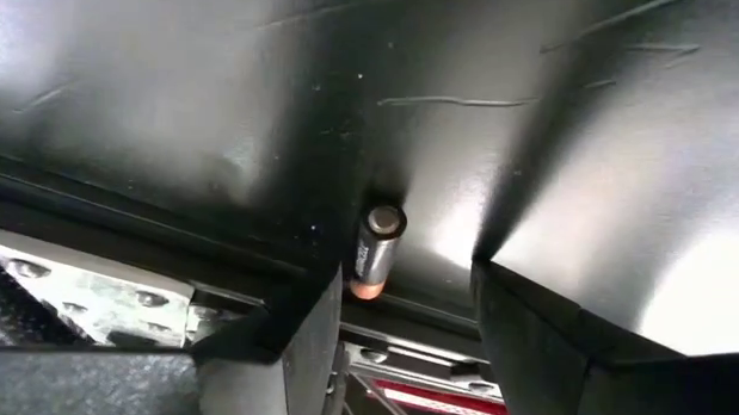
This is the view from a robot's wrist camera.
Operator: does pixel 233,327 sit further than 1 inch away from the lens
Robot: yes
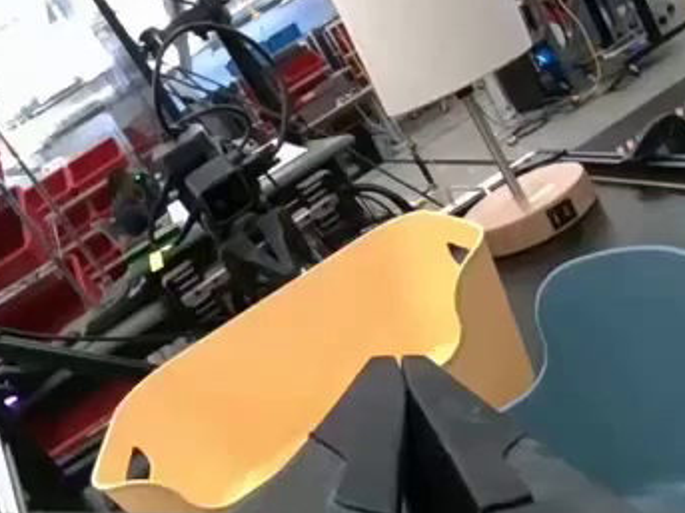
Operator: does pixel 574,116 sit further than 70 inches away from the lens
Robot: yes
